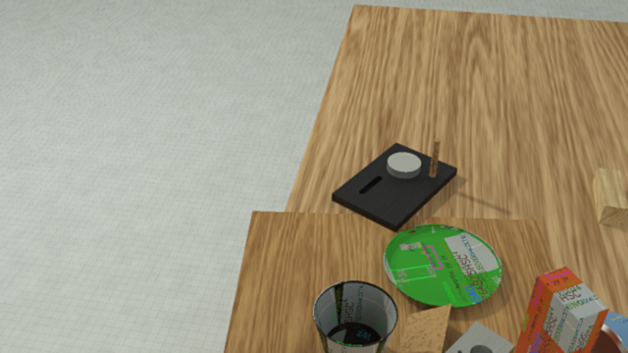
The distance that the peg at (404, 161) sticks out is 1.3 cm.
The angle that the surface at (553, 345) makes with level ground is 90°.
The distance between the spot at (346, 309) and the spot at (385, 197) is 23.3 cm.
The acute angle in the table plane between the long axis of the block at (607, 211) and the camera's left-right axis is 77°.
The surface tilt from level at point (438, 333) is 37°.
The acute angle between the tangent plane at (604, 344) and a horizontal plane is 90°.
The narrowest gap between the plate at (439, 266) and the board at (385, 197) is 1.2 cm.
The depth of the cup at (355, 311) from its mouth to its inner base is 6.6 cm.
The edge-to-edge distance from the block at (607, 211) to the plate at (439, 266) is 17.4 cm.
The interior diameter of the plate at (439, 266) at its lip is 14.6 cm.
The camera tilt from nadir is 53°.
